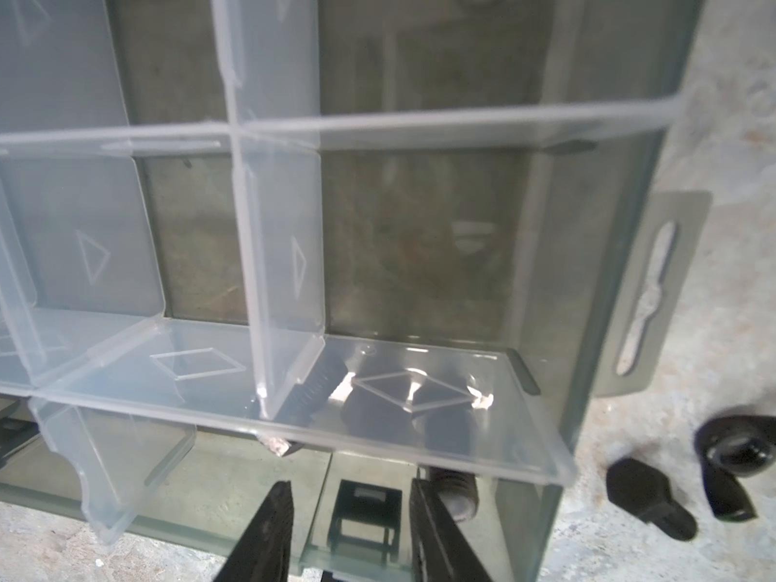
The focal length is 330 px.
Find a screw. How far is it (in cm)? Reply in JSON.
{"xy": [647, 496], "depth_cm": 12.4}
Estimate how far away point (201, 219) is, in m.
0.132
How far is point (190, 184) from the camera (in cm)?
12.7
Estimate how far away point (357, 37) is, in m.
0.099
